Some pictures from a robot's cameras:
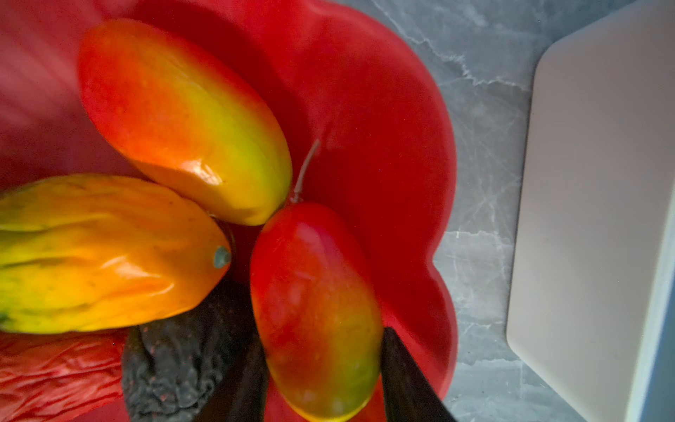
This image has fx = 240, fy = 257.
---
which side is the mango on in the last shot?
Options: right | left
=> left
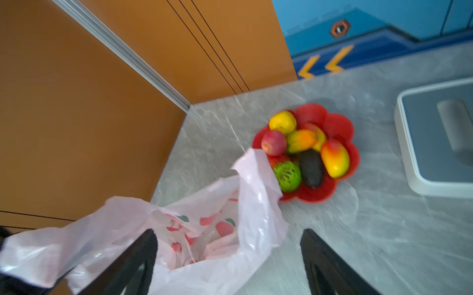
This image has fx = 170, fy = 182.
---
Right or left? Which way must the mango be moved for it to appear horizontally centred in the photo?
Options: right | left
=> left
